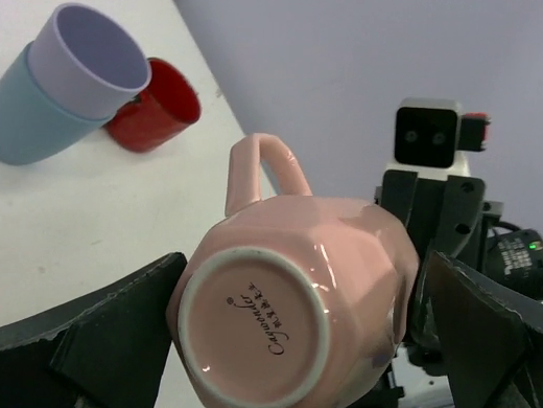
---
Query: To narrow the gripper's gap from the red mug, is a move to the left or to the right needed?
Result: Left.
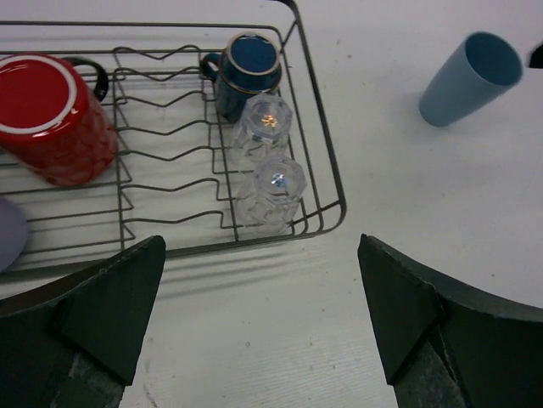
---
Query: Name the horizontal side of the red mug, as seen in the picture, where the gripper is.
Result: Right.
